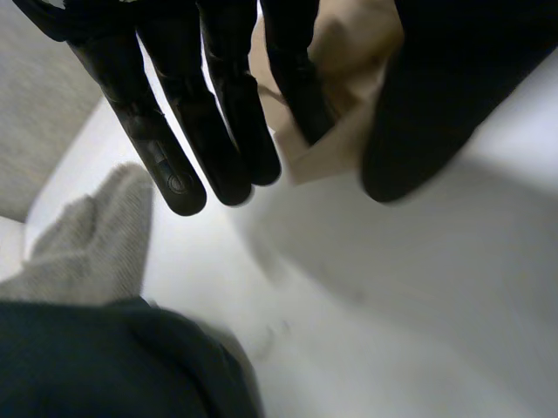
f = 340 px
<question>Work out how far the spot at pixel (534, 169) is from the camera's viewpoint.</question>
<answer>Around 12.9 centimeters</answer>
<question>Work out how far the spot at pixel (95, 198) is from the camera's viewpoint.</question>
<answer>Around 33.6 centimeters</answer>
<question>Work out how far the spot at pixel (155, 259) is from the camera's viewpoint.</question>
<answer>Around 25.3 centimeters</answer>
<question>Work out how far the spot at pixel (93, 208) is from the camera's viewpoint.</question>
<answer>Around 32.6 centimeters</answer>
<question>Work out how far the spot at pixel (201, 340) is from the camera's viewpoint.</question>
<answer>Around 14.2 centimeters</answer>
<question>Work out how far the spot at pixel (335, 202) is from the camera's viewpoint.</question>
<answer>Around 17.4 centimeters</answer>
